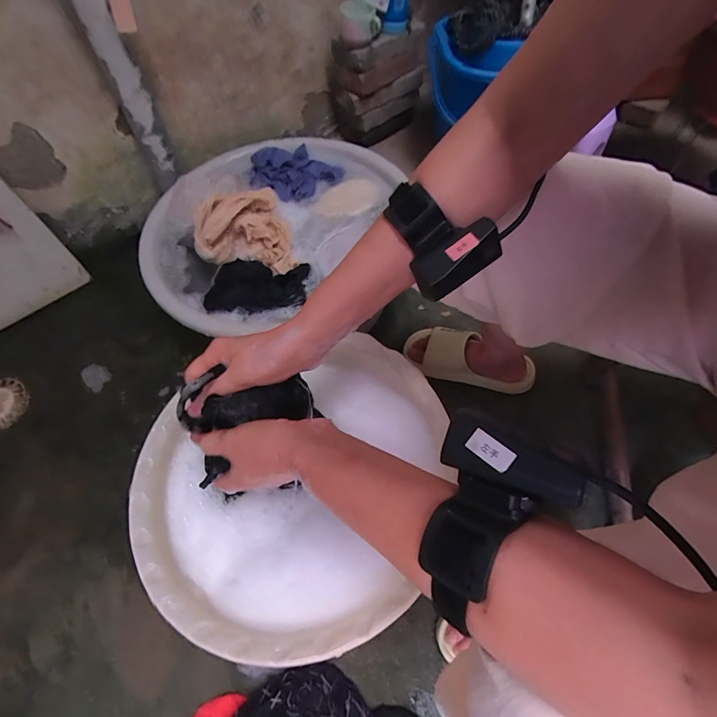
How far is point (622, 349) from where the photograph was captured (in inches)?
16.63

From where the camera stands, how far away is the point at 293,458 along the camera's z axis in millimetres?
254

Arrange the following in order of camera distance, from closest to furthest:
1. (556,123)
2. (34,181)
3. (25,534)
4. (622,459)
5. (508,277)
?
(556,123) < (508,277) < (622,459) < (25,534) < (34,181)

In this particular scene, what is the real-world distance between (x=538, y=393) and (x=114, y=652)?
0.814m

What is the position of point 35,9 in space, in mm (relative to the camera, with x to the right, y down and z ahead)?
(-508, -549, 630)

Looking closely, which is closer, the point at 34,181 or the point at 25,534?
the point at 25,534

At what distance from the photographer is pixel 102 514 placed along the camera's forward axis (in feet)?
2.164

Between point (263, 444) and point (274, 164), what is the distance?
678 mm

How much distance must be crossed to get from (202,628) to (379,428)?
26.4cm

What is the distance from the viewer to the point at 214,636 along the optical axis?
341 millimetres

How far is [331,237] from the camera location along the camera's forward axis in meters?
0.685

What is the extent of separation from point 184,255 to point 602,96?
2.108 feet

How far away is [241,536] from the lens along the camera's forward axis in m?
0.422

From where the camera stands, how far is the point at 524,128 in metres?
0.265

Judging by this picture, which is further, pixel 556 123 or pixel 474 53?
pixel 474 53

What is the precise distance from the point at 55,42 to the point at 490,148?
2.713ft

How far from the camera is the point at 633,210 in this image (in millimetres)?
334

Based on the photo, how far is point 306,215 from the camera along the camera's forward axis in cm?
71.5

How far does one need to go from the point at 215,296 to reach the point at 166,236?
0.656 ft

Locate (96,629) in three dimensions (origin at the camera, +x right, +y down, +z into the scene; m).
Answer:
(-0.398, 0.414, 0.575)

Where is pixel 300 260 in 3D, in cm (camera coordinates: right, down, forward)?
(-9.8, -16.6, 65.0)

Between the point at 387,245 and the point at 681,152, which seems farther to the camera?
the point at 681,152

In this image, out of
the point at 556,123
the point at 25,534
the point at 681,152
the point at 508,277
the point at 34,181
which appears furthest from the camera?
the point at 681,152
